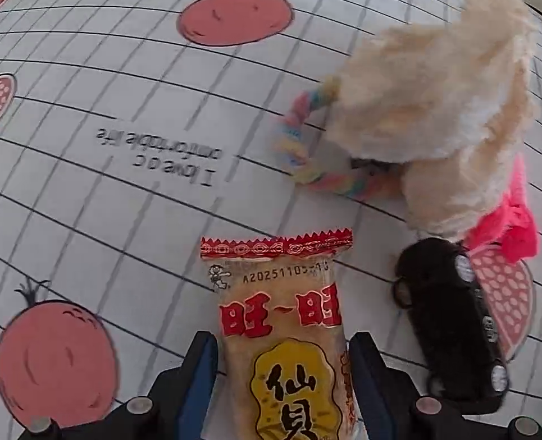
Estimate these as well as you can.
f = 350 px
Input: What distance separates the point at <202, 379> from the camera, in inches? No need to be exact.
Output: 4 in
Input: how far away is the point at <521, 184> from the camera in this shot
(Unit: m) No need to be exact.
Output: 0.13 m
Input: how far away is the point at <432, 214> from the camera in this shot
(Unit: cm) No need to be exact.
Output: 11 cm
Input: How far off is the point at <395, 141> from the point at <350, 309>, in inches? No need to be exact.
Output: 3 in
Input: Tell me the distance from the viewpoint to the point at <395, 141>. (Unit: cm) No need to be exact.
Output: 9 cm
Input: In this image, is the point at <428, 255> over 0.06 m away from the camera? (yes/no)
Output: yes
